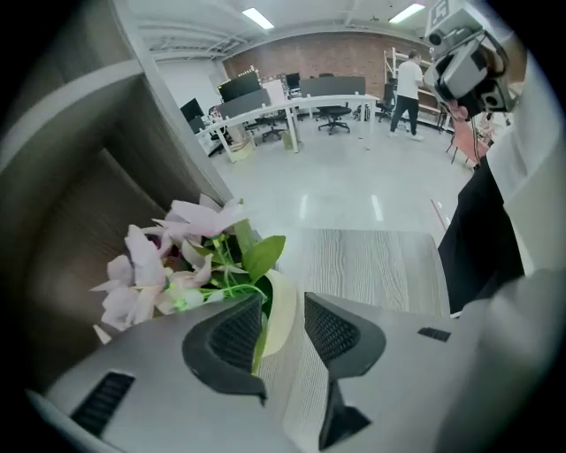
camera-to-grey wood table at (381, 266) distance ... 18cm.
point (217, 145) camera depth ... 249cm.
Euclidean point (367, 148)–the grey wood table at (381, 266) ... 199cm.
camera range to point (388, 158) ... 129cm.
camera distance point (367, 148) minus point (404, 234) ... 127cm.
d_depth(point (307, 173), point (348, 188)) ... 25cm.
